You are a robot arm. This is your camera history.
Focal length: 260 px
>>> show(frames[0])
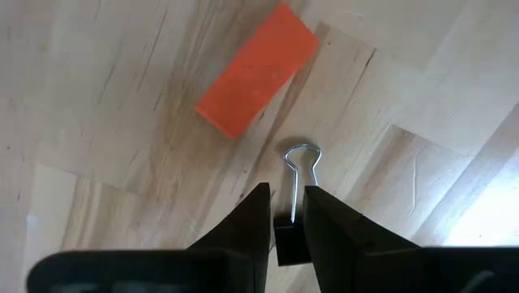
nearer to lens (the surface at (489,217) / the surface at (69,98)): The surface at (69,98).
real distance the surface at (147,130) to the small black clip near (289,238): 3.0 inches.
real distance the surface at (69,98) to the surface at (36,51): 0.7 inches.
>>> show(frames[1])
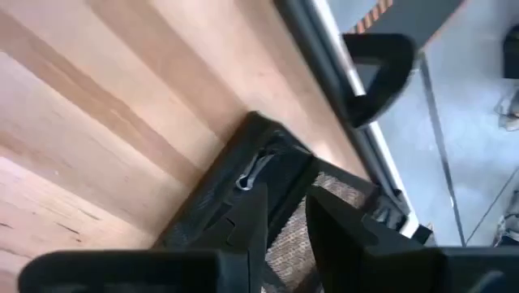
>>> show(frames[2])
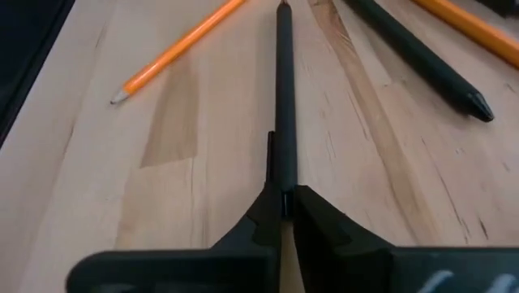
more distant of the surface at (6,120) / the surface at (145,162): The surface at (6,120).
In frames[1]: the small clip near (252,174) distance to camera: 8.1 inches.
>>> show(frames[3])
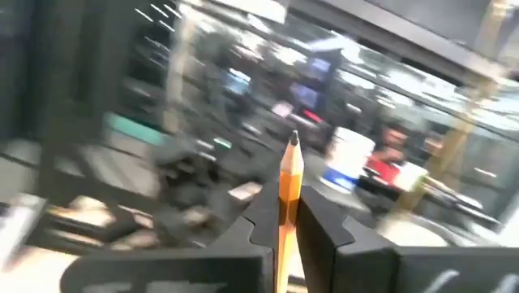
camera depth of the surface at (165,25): 124.7 inches.
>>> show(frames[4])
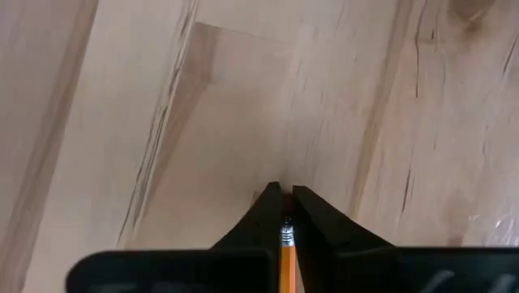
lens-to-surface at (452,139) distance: 3.3 inches.
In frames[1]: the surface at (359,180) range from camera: 11.4 inches.
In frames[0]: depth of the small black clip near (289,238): 4.6 inches.
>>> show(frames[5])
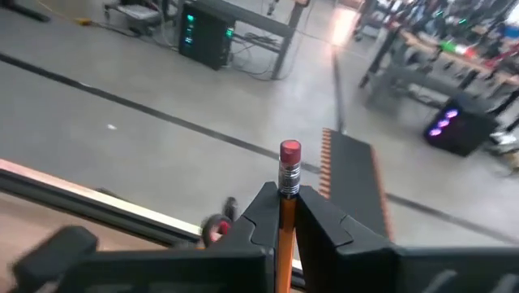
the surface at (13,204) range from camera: 12.8 inches.
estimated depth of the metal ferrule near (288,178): 3.6 inches.
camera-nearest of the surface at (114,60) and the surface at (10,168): The surface at (10,168).
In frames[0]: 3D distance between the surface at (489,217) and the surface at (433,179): 1.5 inches.
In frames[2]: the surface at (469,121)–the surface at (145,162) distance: 4.3 inches.
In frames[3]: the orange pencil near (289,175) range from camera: 3.6 inches.
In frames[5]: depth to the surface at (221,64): 110.0 inches.
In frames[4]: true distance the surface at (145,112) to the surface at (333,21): 2.7 inches.
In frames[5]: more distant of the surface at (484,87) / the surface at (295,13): The surface at (484,87).
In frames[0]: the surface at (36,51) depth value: 3.5 inches.
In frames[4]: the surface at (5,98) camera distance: 3.5 inches.
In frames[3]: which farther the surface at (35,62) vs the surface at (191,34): The surface at (191,34).
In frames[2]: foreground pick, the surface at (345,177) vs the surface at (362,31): The surface at (345,177).
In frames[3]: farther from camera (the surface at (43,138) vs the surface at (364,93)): The surface at (364,93).
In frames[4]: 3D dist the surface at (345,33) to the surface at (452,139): 1.9 inches.
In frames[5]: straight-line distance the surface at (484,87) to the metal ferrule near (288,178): 167.2 inches.
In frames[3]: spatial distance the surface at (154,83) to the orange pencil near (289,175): 142.2 inches.
